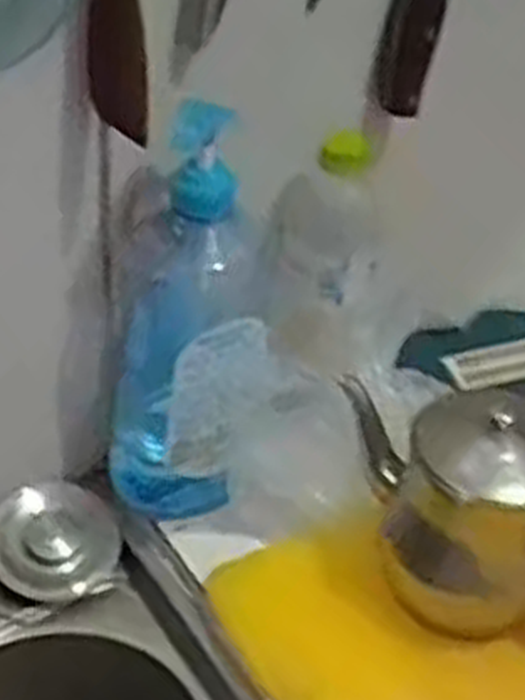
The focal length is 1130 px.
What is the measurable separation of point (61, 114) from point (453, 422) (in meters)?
0.273

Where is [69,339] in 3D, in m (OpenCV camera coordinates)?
(-0.120, -0.007, 0.707)

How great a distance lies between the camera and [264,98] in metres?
0.672

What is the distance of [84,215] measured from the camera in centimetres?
66.4

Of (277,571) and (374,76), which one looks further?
(374,76)

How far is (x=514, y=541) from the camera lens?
61.0 cm

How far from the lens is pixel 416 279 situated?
0.874m

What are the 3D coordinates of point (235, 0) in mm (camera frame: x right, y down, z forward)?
(-15, -195, 625)

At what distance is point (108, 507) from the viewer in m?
0.761

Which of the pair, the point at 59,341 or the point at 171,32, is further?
the point at 59,341

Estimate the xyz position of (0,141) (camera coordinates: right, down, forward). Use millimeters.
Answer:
(-146, -116, 628)

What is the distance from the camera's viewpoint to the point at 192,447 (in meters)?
0.738

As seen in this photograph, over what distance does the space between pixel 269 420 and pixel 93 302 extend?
13.0 centimetres

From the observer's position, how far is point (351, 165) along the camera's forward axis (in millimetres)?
702

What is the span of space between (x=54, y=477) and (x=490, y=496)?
30.2 cm

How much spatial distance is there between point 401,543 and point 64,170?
285mm

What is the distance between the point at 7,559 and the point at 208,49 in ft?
1.117

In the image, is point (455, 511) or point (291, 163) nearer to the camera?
point (455, 511)

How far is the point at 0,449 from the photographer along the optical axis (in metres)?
0.756

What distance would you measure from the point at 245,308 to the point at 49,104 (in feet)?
0.601

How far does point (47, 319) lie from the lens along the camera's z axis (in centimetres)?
70.1
